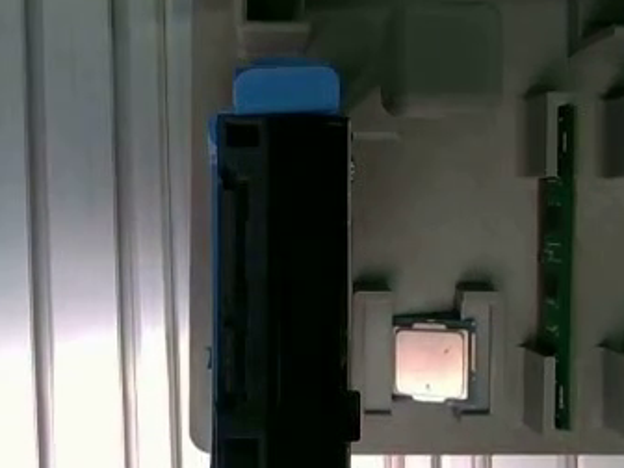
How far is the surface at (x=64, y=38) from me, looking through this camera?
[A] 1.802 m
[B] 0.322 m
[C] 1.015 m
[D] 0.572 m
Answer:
[B] 0.322 m
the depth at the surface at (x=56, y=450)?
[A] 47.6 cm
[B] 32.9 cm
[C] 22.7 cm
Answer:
[B] 32.9 cm
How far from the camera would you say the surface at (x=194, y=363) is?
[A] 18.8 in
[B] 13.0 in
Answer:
[B] 13.0 in
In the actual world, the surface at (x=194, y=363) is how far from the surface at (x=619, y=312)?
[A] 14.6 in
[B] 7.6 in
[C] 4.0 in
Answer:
[B] 7.6 in
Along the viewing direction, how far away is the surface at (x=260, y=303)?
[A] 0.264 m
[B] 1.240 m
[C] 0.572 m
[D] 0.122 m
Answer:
[D] 0.122 m
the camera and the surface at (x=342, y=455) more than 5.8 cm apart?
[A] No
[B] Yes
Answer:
[B] Yes
